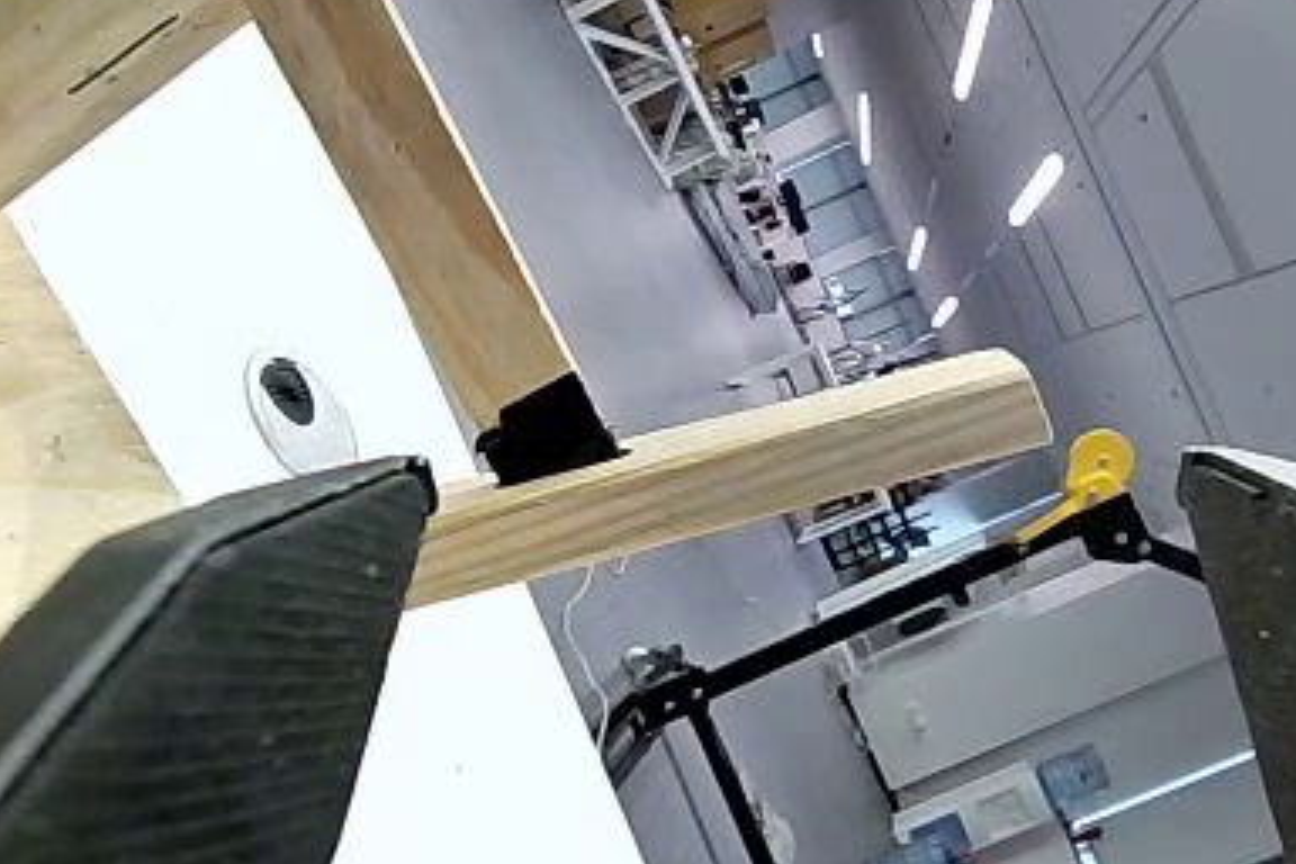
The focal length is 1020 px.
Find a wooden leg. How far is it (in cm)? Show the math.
Position in the image: (325, 18)
Opposite edges: (353, 194), (458, 138)
Apparent span = √((458 - 353)² + (194 - 138)²) = 119 px
Physical span ≈ 2.4 cm
Distance = focal length · physical span / apparent span = 1020 · 2.4 / 119 = 20.6 cm
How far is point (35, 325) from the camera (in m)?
0.24
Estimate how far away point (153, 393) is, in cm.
29.4
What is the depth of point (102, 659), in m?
0.06
